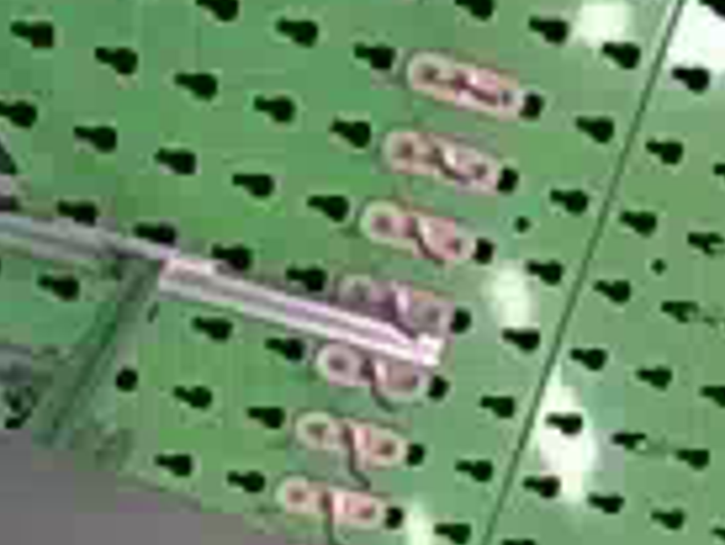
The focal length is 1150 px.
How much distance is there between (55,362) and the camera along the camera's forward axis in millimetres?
524

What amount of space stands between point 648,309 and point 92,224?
0.371 metres

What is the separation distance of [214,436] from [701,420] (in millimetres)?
340

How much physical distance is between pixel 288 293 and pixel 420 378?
10.9cm

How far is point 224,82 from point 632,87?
25.9cm

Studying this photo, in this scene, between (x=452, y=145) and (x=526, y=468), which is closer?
(x=452, y=145)

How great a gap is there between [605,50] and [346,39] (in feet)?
0.561

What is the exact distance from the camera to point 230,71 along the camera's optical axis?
28.41 inches

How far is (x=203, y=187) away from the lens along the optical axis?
740 millimetres

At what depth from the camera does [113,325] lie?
59.7 cm

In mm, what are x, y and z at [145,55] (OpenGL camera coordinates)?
(-130, 132, -718)

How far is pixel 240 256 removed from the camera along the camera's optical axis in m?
0.759

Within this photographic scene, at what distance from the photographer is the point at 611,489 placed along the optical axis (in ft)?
2.631

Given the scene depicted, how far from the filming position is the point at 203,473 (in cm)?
78.8

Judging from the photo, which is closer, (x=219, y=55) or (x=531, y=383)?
(x=219, y=55)

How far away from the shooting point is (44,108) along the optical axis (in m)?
0.724

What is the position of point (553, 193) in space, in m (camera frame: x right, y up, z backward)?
(0.128, 0.053, -0.755)

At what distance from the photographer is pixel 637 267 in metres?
0.763

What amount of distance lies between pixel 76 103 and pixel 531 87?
0.283 m

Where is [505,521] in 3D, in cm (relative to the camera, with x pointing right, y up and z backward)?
(10.3, -17.8, -80.5)
